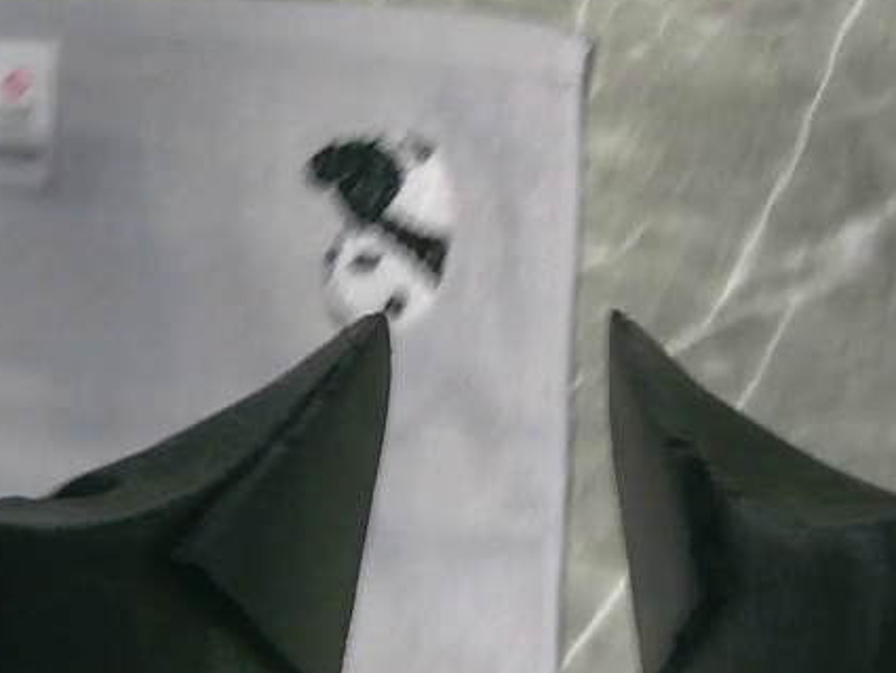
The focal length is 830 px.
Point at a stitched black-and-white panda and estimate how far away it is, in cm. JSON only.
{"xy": [388, 186], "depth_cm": 26.8}
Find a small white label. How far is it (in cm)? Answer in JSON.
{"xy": [13, 70], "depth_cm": 28.6}
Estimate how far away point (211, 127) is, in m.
0.276
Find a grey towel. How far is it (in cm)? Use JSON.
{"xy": [266, 174], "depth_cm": 27.5}
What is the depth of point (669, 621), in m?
0.079
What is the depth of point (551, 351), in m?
0.265
